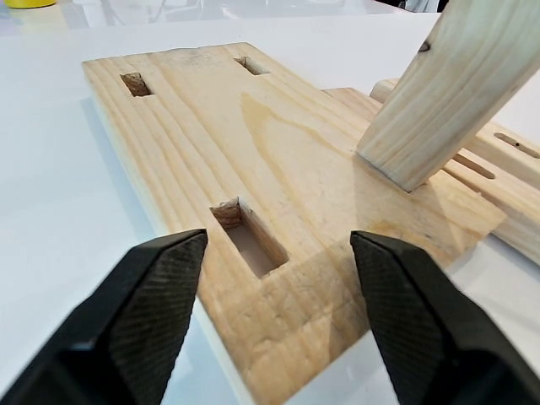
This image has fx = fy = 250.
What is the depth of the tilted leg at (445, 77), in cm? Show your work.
True span ~ 4.2 cm
Edge pixels: (414, 58), (497, 111)
Span in pixels = sqrt((497 - 414)**2 + (111 - 58)**2) = 98 px
Depth = focal length * true span / span in pixels = 250 * 4.2 / 98 = 10.7 cm
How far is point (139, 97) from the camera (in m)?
0.160
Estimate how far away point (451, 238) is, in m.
0.114
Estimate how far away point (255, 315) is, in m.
0.084
